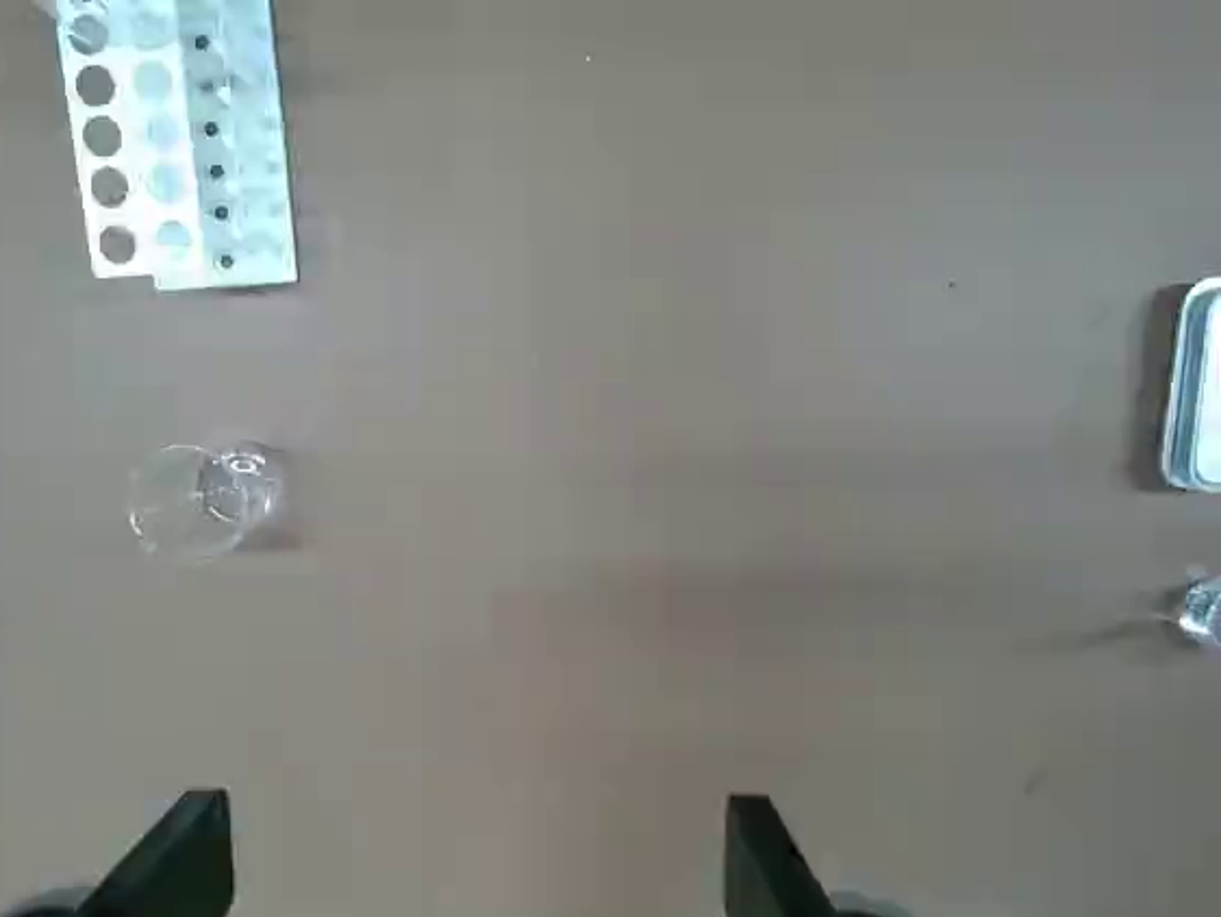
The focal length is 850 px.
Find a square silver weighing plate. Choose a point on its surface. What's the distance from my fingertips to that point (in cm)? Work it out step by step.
Where the fingertips would meet: at (484, 807), depth ≈ 15.6 cm
Square silver weighing plate: at (1189, 461), depth ≈ 59.2 cm
Ahead = object depth - fingertip depth = 59.2 - 15.6 = 43.6 cm
Right of the fingertips ≈ 47.6 cm
Down from the fingertips ≈ -10.2 cm
Straight-line distance = √(ahead² + right² + down²) = √(43.6² + 47.6² + (-10.2)²) = 65.4 cm
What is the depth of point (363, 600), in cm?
64.7
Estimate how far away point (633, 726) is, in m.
0.664
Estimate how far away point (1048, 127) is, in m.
0.584
